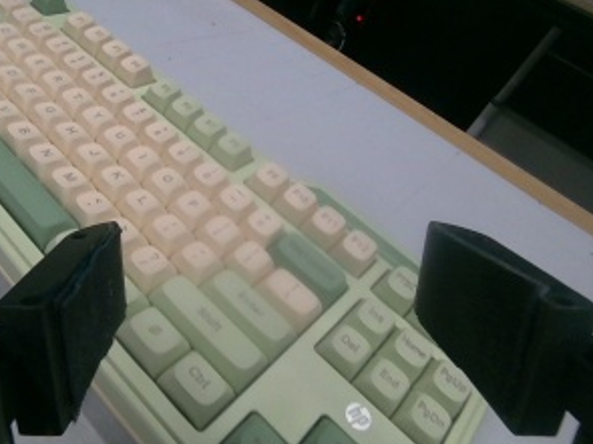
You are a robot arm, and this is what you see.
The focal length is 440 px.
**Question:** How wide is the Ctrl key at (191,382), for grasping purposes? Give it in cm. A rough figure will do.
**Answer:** 2

